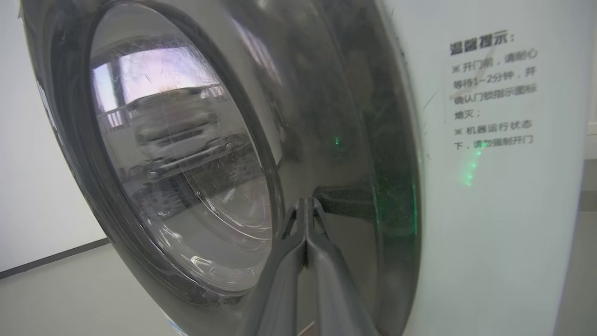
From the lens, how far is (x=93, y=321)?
703 millimetres

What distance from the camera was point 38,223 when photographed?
1176mm

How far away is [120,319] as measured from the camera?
68.1cm
